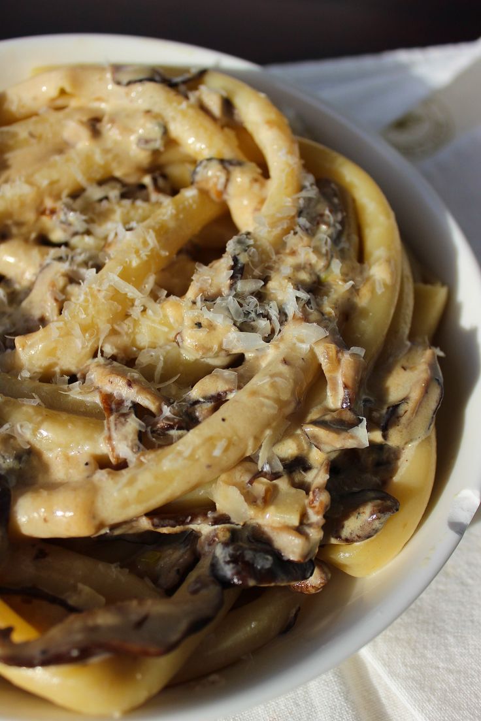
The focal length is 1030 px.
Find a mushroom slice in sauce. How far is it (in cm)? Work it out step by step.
Location: (172, 524)
Opposite edges: (109, 531), (230, 519)
Size in pixels = √((230 − 109)² + (531 − 519)²) = 122 px
True size ≈ 3.3 cm
Depth = focal length × true size / size in pixels = 1030 × 3.3 / 122 = 27.9 cm
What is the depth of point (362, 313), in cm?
31.5
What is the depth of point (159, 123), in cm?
34.3
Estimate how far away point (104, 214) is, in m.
0.338
